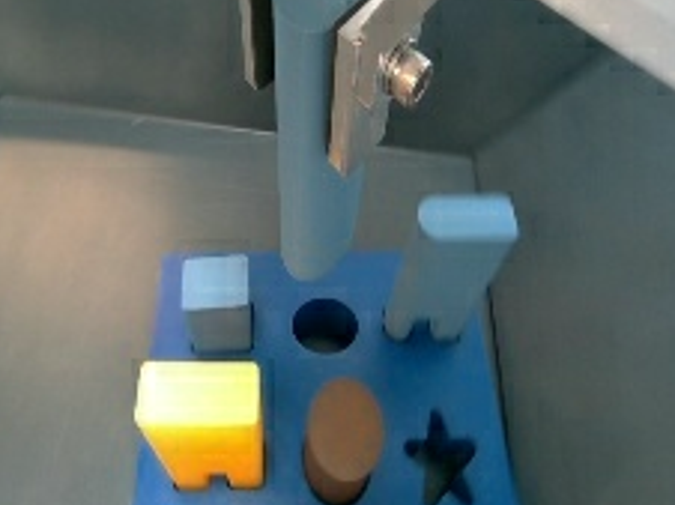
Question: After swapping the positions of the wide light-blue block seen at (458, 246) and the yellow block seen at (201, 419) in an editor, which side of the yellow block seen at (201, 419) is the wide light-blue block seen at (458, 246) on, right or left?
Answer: left

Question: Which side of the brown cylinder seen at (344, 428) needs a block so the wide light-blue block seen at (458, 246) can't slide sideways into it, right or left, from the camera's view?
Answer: right

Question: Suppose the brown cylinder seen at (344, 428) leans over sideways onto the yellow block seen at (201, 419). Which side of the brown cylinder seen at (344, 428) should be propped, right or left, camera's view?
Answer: left

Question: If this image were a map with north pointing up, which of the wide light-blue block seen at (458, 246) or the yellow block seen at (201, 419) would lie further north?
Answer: the wide light-blue block

